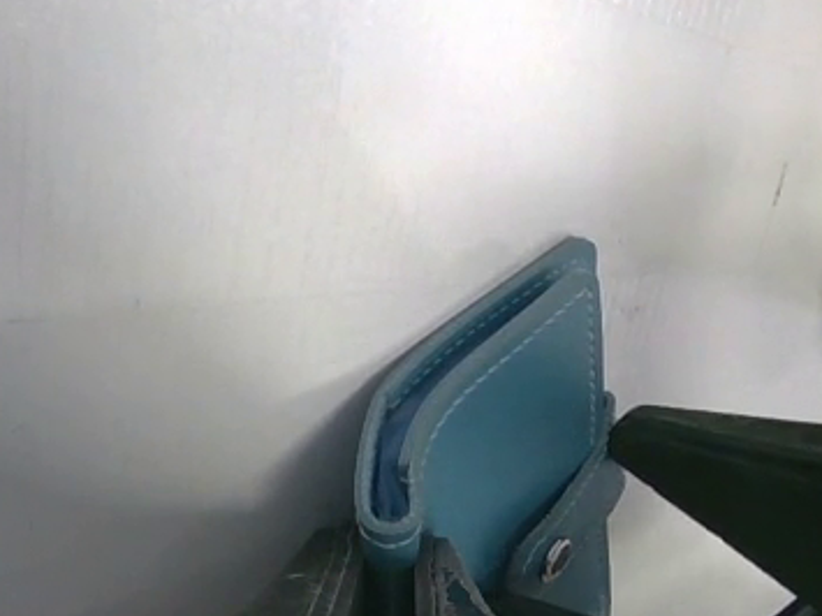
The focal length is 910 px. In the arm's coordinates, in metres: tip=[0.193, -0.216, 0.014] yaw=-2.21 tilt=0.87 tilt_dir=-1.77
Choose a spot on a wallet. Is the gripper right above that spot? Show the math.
Wallet: pixel (489, 424)
Where the gripper would land: (352, 520)
Offset right in the image ≈ 0.023 m
Offset up in the image ≈ 0.012 m
Image right, in the arm's axes = (cos(yaw), sin(yaw)) = (cos(-2.21), sin(-2.21)) = (-0.597, -0.803)
Image up, in the arm's axes = (-sin(yaw), cos(yaw)) = (0.803, -0.597)
Move = offset right × image right + offset up × image up = 0.023 × (-0.597, -0.803) + 0.012 × (0.803, -0.597) = (-0.004, -0.026) m
Target = tip + move = (0.193, -0.216) + (-0.004, -0.026) = (0.189, -0.242) m
Distance to move = √((-0.004)² + (-0.026)²) = 0.026 m
Lined up (within 0.02 m)? 0.026 ≥ 0.02, so no
